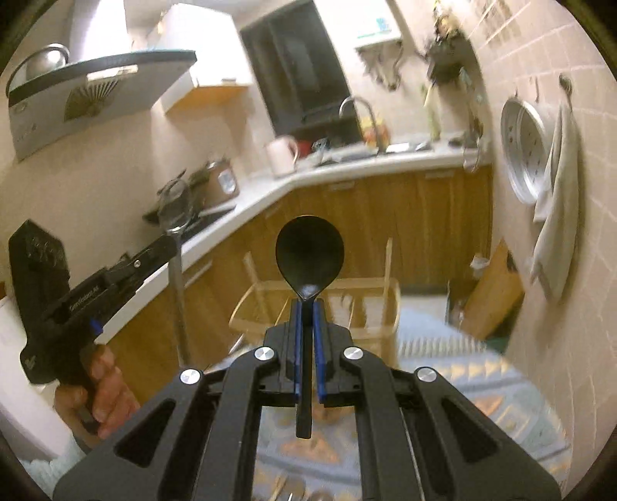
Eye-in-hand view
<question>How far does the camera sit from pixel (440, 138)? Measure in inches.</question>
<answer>48.1 inches</answer>
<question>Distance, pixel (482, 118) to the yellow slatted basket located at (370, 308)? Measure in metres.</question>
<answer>0.970 metres</answer>
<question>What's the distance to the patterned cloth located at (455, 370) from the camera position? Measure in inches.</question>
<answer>10.1 inches</answer>
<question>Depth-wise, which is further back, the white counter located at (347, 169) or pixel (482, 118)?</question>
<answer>the white counter located at (347, 169)</answer>
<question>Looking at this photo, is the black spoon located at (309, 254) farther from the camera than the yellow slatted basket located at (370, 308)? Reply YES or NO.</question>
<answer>NO</answer>
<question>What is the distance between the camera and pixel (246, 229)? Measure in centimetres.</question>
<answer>98.1 centimetres</answer>
